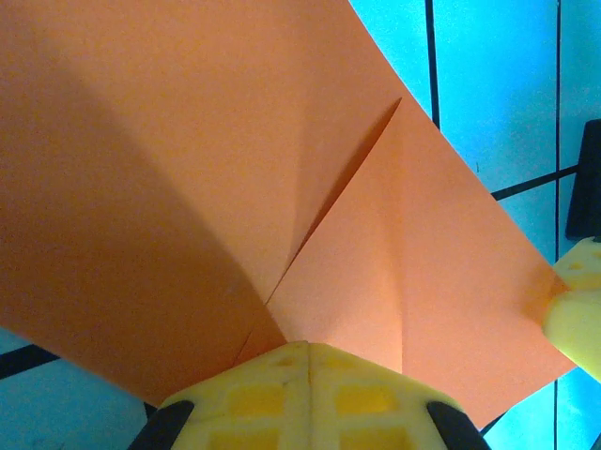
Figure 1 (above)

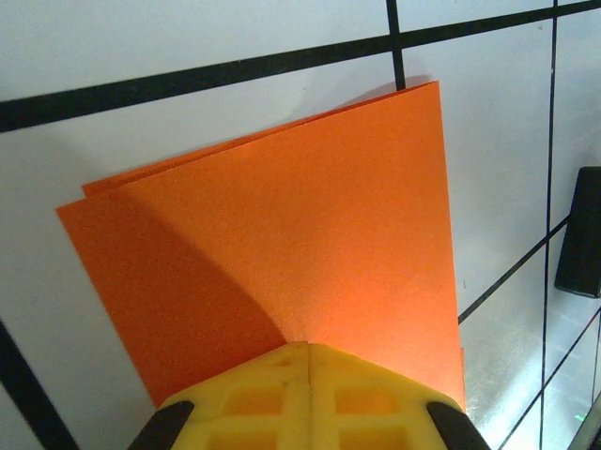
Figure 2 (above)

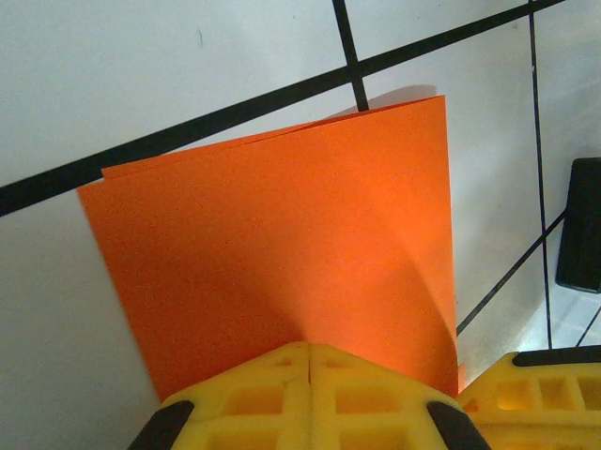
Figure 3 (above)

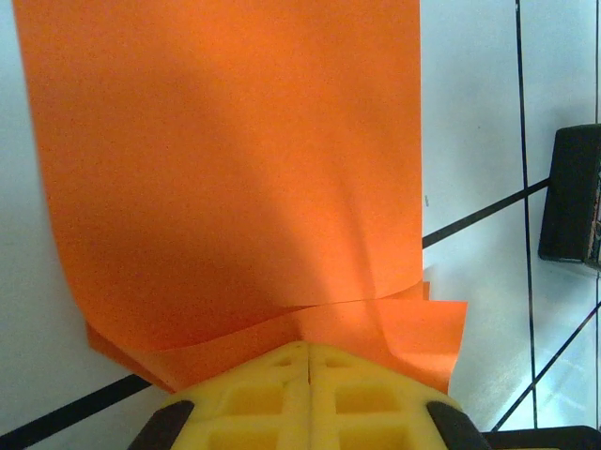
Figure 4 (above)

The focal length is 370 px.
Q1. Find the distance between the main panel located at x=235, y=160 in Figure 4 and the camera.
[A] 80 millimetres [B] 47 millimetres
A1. A

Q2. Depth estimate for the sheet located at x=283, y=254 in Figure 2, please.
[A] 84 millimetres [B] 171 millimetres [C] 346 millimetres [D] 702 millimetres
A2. A

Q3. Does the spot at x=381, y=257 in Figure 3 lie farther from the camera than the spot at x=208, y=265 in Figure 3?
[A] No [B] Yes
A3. B

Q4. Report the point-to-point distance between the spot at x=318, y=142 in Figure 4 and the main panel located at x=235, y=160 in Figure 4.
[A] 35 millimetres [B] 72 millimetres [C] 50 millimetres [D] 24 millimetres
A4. D

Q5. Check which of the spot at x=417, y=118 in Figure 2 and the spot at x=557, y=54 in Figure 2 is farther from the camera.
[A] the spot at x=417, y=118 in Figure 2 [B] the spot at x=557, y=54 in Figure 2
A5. B

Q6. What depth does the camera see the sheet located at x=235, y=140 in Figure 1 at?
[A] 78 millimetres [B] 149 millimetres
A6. A

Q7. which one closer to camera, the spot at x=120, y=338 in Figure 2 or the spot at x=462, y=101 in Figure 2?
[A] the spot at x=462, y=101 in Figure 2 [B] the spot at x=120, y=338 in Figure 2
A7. B

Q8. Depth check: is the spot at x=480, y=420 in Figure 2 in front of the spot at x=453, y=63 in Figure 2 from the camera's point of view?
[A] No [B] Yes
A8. A

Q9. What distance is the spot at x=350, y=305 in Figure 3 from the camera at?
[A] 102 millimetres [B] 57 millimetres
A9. A

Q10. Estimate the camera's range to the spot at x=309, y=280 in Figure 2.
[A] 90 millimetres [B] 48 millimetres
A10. A

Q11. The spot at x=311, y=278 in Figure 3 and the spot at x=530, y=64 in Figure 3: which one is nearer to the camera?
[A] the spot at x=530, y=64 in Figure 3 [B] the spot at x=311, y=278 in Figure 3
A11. B

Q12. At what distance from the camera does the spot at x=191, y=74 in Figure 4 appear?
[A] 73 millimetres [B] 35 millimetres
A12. A

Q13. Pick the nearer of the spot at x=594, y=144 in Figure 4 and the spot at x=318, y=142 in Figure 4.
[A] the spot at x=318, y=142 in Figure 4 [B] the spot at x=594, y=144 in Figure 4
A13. A

